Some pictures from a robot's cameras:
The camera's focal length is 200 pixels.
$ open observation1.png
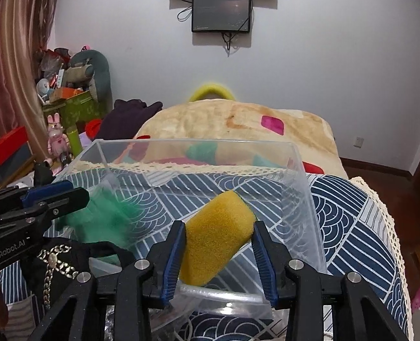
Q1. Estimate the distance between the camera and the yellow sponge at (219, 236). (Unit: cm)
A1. 10.3

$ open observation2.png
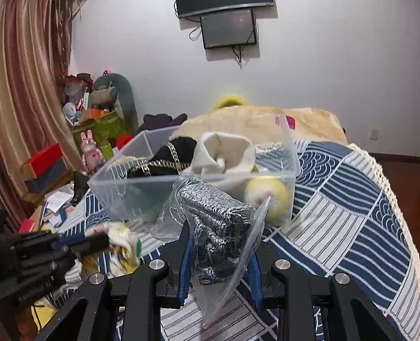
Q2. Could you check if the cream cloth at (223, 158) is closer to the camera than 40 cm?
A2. yes

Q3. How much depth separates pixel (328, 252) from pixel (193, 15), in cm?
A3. 101.7

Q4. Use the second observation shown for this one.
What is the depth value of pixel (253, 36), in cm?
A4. 116.5

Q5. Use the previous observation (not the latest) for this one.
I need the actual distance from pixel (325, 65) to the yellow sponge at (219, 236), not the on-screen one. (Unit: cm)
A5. 152.6

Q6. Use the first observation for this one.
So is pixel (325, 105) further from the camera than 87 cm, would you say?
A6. yes

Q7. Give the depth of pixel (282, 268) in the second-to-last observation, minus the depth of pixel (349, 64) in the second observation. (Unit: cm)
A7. -103.0

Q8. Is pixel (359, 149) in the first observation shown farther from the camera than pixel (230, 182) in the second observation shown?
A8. yes

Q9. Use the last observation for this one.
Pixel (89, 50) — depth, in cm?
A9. 151.2

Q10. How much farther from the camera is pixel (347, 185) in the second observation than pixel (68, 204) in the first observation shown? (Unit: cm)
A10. 7.4

